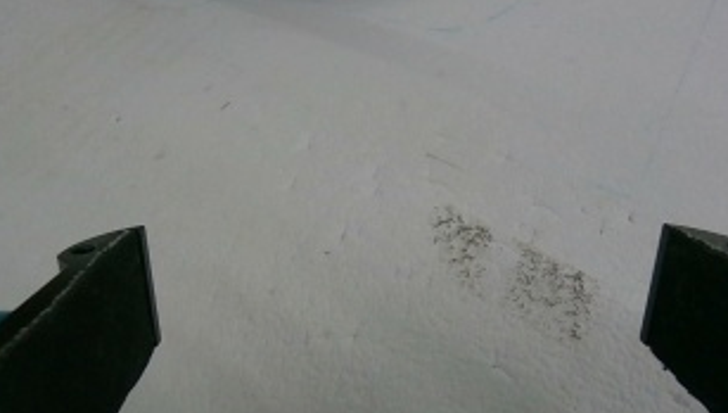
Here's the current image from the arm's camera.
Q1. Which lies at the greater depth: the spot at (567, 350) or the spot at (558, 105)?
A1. The spot at (558, 105).

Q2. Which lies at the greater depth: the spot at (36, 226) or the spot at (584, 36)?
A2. The spot at (584, 36).

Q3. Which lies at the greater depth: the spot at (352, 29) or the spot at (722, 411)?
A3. The spot at (352, 29).

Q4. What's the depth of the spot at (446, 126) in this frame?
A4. About 187 mm.

